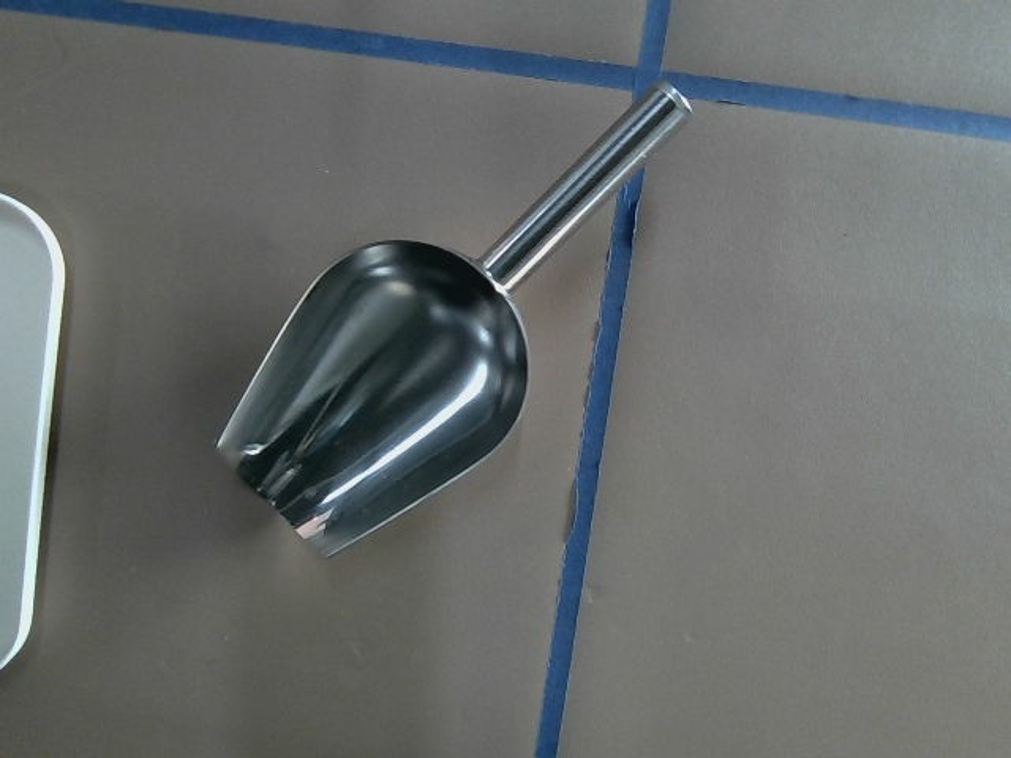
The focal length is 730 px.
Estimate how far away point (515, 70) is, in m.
0.32
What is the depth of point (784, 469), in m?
0.33
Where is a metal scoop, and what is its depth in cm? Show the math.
Location: (387, 386)
Opposite edges: (269, 500), (677, 92)
Span in the image = √((677 − 269)² + (500 − 92)²) = 577 px
True span ≈ 23.7 cm
Depth = focal length × true span / span in the image = 730 × 23.7 / 577 = 30.0 cm
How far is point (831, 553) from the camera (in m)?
0.33
